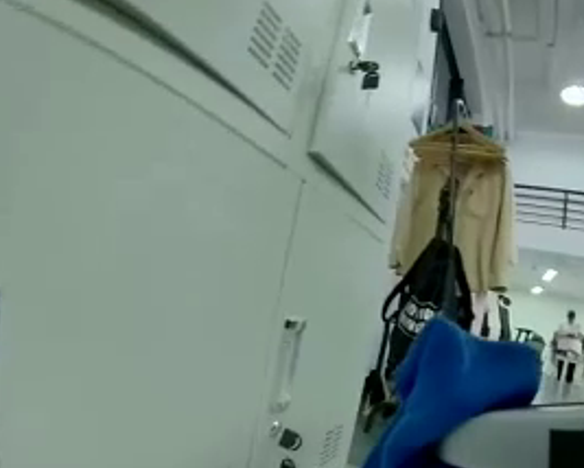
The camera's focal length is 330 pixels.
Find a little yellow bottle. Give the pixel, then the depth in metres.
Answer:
Not in this picture
Which is farther away in this picture, point [530, 57] or point [403, 455]?
Answer:
Point [530, 57]
Camera distance of the locker door near [64, 318]?
Answer:
0.177 m
Any cloth in view? (yes/no)
Answer:
Yes
